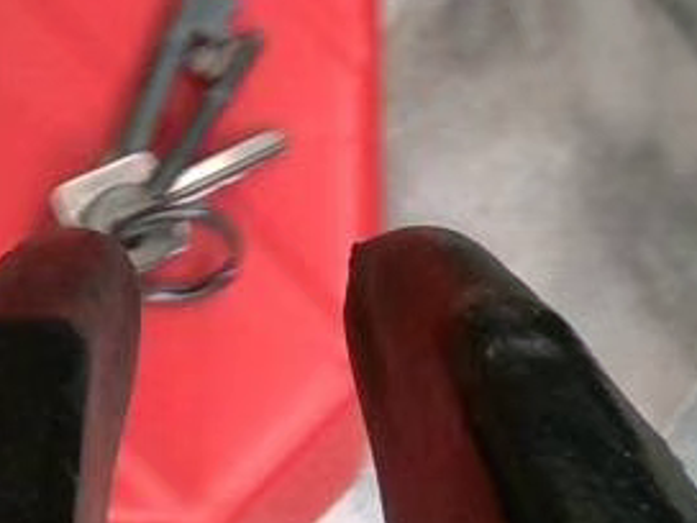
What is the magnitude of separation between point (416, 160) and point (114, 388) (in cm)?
65.3

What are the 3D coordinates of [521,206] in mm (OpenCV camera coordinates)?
(115, -39, 740)

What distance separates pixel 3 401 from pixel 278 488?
0.173 m

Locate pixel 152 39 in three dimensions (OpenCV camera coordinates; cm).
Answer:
(-4.5, -5.1, 23.3)

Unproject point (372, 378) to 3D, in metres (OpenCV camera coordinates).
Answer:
(0.002, 0.010, 0.095)

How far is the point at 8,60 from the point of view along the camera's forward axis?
225 millimetres

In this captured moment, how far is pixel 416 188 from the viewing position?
72.3 centimetres

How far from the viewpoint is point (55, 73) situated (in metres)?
0.227

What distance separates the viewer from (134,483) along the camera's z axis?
220mm

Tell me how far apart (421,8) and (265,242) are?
1.782 ft

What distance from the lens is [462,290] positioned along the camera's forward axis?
8.0 cm

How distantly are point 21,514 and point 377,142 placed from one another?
0.196m

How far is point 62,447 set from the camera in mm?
62

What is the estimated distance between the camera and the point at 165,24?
235 millimetres

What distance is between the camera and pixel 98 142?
8.93 inches

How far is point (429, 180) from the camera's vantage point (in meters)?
0.726

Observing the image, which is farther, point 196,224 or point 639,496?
point 196,224

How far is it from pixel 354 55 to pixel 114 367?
6.91 inches

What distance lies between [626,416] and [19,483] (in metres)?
0.038
